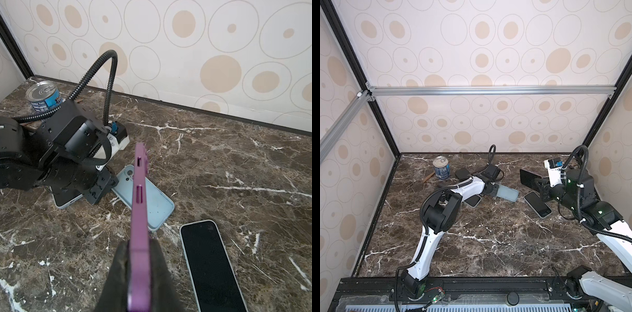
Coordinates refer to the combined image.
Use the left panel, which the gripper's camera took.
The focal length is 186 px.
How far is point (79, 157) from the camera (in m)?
0.27
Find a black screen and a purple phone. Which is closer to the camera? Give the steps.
Black screen: pixel (209, 264), depth ≈ 33.0 cm
Purple phone: pixel (137, 198), depth ≈ 10.7 cm
Compare the depths: 10.7 < 33.0
Closer: purple phone
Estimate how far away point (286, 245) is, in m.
0.34
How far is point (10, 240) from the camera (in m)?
0.39
